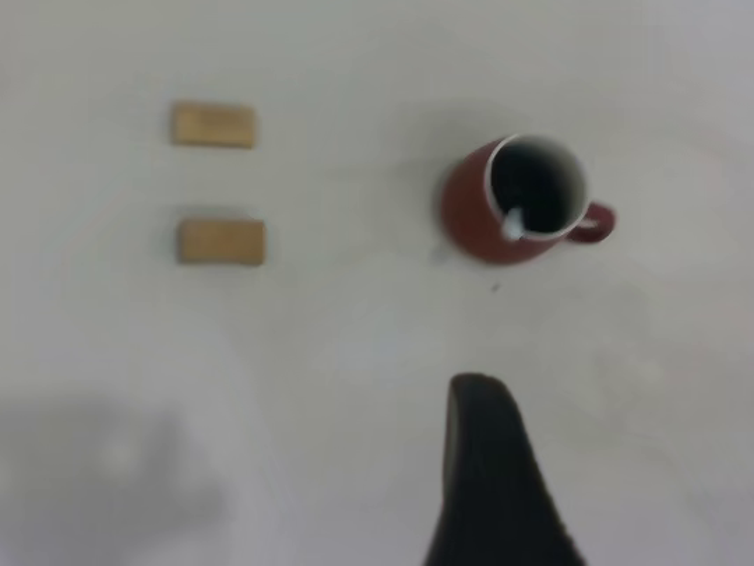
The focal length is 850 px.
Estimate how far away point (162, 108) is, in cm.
65.4
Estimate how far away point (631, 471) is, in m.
0.66
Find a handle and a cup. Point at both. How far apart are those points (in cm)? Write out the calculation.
Handle: at (601, 220), depth ≈ 67.4 cm
Cup: at (517, 199), depth ≈ 67.1 cm
Gap in the image plane ≈ 6.8 cm
Depth gap = 67.4 - 67.1 = 0.3 cm
Straight-line distance = sqrt(gap in the image plane^2 + depth gap^2) = sqrt(6.8^2 + 0.3^2) = 6.8 cm
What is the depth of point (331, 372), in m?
0.64
